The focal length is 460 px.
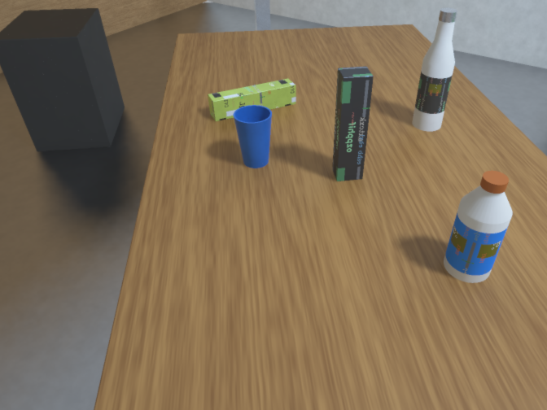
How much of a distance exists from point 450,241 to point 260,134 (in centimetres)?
36.3

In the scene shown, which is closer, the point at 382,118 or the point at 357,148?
the point at 357,148

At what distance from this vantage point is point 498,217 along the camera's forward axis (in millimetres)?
537

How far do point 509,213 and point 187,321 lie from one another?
422 millimetres

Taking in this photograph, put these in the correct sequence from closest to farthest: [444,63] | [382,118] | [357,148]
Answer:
[357,148]
[444,63]
[382,118]

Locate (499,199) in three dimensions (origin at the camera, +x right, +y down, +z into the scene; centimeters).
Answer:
(27.3, -0.6, 53.4)

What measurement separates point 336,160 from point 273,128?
8.51 inches

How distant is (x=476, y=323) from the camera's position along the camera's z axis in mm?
554

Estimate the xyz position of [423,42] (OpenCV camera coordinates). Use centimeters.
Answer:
(44.5, -48.2, 132.4)

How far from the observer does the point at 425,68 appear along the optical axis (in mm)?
858

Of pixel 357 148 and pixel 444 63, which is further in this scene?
pixel 444 63

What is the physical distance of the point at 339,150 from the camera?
2.482 ft

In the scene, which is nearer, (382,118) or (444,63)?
(444,63)

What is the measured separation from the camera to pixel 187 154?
2.897 feet

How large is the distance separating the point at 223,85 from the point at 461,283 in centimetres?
75.3

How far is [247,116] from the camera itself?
0.827 meters

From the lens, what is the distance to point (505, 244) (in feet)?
2.161

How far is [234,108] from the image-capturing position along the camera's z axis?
3.211 ft

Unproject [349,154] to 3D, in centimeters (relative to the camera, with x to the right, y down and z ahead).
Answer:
(12.9, -8.6, 76.3)

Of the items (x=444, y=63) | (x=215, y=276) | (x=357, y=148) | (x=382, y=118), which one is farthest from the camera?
(x=382, y=118)

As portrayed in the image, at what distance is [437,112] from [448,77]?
73mm

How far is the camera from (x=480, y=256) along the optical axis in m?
0.573

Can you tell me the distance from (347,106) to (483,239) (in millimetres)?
289
